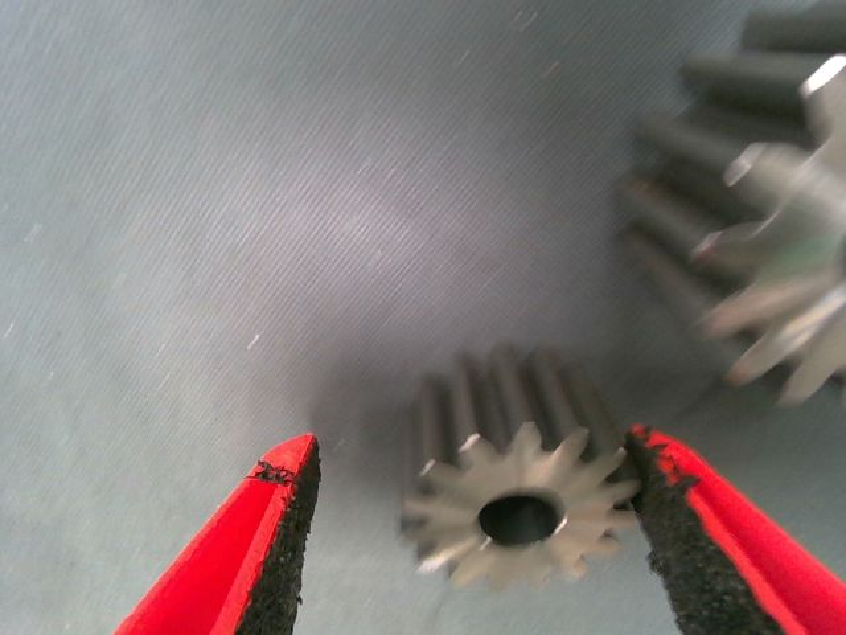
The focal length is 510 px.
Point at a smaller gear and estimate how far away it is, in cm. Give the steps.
Position in the image: (518, 508)
Opposite edges: (513, 581), (533, 356)
Size in pixels = √((533 - 513)² + (581 - 356)²) = 226 px
Physical size ≈ 4.2 cm
Distance from the camera = focal length · physical size / size in pixels = 510 · 4.2 / 226 = 9.5 cm
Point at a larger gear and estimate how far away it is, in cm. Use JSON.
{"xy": [754, 238], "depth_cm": 6.0}
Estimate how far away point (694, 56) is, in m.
0.07
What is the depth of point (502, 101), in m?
0.08
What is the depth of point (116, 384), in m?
0.10
